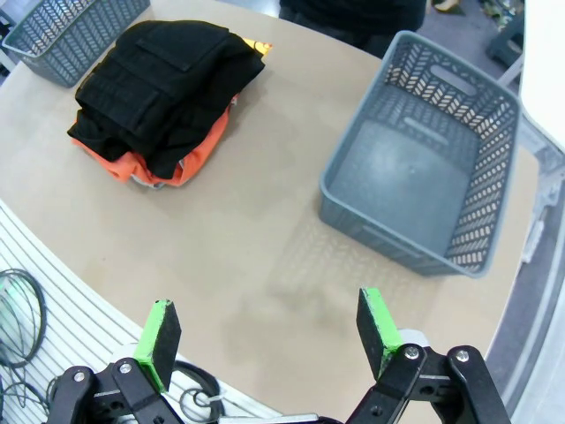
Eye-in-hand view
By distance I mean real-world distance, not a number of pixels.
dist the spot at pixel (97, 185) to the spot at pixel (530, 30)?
roughly 1145 millimeters
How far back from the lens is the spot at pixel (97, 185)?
Around 469 millimeters.
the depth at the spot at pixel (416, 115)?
Depth: 496 millimeters.
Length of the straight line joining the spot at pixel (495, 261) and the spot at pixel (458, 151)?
Straight line: 194 millimeters.
